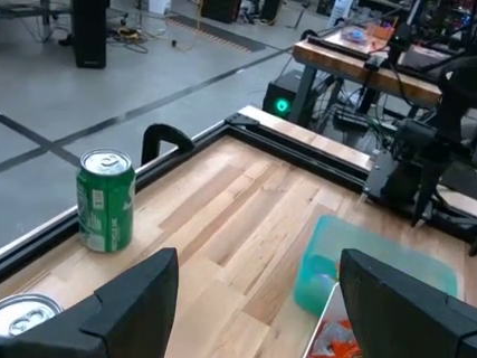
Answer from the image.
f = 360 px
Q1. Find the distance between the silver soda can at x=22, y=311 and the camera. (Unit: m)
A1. Depth: 0.25 m.

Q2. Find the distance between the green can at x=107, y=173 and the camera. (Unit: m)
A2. Depth: 0.39 m.

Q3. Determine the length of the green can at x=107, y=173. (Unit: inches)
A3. Around 5 in long.

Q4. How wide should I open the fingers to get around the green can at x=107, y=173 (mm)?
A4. Just about 62 mm.

